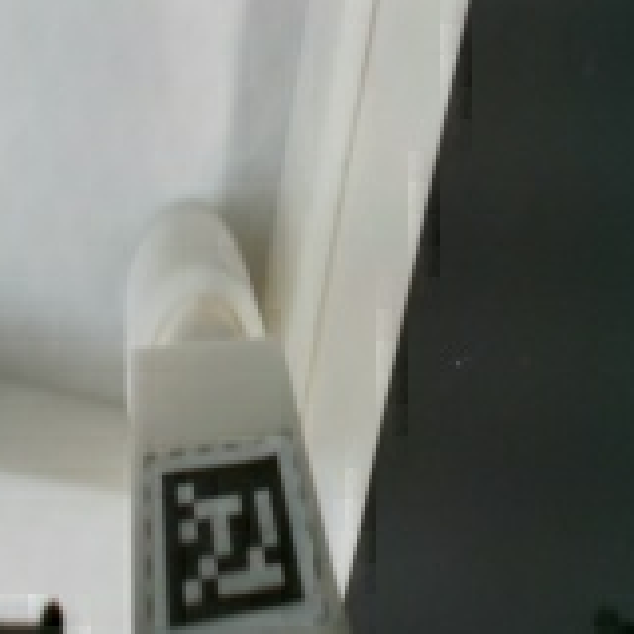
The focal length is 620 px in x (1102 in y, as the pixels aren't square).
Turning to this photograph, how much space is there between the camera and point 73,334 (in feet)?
0.52

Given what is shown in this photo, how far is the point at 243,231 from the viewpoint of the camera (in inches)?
6.53

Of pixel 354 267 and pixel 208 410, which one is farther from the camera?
pixel 354 267

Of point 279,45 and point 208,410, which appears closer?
point 208,410

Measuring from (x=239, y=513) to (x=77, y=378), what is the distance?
0.08 meters

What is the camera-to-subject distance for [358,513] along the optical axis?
164 mm

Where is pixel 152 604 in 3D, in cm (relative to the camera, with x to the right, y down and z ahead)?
(-2.4, 2.4, 9.2)

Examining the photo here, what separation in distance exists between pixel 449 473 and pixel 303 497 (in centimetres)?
11.2

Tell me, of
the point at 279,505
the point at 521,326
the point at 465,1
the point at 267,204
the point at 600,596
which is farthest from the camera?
the point at 600,596

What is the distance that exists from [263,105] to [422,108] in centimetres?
4.1

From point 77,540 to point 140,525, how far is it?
0.05 meters

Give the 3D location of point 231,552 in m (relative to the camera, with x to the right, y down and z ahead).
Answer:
(-0.014, 0.021, 0.098)

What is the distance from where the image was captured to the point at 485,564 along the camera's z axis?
0.22 meters

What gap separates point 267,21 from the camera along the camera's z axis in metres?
0.16

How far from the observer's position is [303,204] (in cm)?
14.7

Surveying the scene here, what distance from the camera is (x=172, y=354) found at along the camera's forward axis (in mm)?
123

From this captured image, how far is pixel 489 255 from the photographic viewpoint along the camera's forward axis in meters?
0.19

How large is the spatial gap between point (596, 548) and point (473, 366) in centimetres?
7.4

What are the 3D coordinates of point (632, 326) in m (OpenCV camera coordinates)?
(0.105, 0.002, 0.215)

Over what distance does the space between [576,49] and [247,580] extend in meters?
0.14

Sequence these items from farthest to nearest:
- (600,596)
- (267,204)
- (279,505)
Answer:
(600,596)
(267,204)
(279,505)

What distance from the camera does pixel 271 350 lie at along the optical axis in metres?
0.13

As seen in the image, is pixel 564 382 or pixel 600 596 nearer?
pixel 564 382
